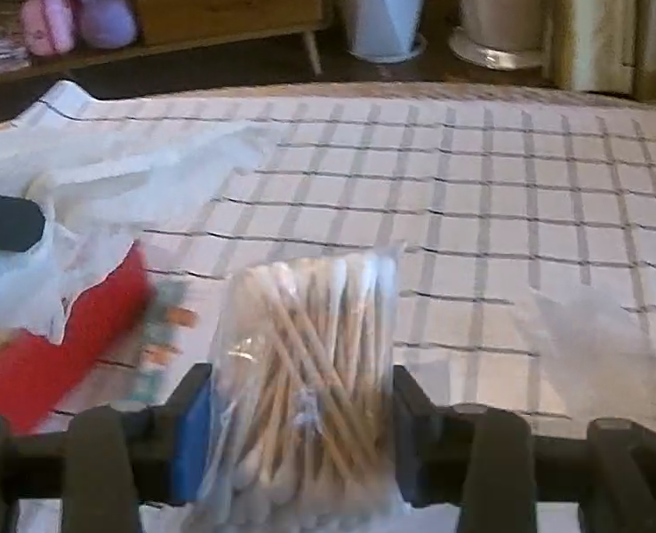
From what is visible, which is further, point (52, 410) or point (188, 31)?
point (188, 31)

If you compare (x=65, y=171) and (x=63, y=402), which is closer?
(x=65, y=171)

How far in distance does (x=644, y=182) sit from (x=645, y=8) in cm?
120.5

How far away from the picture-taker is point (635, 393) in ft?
1.193

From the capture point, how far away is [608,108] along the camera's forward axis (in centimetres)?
62.5

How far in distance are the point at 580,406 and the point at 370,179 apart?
27.6cm

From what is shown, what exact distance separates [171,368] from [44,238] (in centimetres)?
17.4

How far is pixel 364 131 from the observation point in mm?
627

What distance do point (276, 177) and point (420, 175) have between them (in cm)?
12.5

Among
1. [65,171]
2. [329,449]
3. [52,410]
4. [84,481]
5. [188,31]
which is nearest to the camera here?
[84,481]

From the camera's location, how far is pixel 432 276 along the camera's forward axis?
0.463 m

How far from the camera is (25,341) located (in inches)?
14.18

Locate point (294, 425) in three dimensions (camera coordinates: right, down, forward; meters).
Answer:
(-0.006, 0.031, 0.127)

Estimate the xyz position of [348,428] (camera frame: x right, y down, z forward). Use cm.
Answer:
(0.4, 3.2, 12.7)

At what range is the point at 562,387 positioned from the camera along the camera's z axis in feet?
1.232

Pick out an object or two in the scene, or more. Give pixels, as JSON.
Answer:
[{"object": "red box", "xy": [68, 339]}, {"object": "clear cotton-swab bag", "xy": [304, 357]}]

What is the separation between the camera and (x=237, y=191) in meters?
0.566

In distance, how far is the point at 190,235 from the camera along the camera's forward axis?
1.717 ft
